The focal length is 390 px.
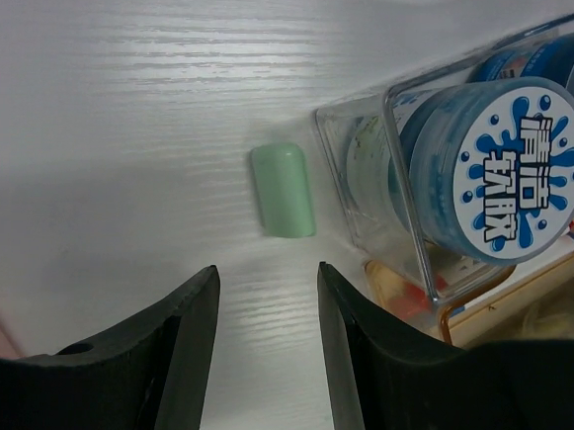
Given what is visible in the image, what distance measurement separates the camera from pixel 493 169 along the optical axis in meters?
0.131

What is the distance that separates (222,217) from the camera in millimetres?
176

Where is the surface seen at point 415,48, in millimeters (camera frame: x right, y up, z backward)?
(63, 81, -193)

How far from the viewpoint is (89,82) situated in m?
0.148

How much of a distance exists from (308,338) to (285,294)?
0.099 ft

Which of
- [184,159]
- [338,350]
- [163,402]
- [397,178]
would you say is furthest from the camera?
[184,159]

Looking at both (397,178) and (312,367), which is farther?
(312,367)

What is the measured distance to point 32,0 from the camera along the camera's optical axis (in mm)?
138

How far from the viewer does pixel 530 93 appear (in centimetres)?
13.0

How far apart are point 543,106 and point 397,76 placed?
75mm

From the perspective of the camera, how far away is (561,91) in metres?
0.135

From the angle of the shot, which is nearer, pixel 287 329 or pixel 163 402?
pixel 163 402

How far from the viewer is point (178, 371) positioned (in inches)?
3.65

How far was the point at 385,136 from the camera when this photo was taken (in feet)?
0.468

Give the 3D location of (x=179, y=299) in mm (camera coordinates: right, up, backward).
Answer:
(-30, -23, -108)

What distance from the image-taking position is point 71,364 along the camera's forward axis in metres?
0.059

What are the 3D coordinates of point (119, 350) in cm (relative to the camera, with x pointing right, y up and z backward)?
(-3.2, -2.5, -7.2)

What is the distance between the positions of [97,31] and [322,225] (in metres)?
0.126

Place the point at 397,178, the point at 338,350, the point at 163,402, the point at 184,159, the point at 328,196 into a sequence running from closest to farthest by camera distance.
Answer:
the point at 163,402, the point at 338,350, the point at 397,178, the point at 184,159, the point at 328,196

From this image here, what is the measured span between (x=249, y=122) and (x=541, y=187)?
0.382 feet

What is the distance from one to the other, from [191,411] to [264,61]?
0.450ft

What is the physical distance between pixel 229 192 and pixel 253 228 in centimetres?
2.1

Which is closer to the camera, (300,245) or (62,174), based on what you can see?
(62,174)
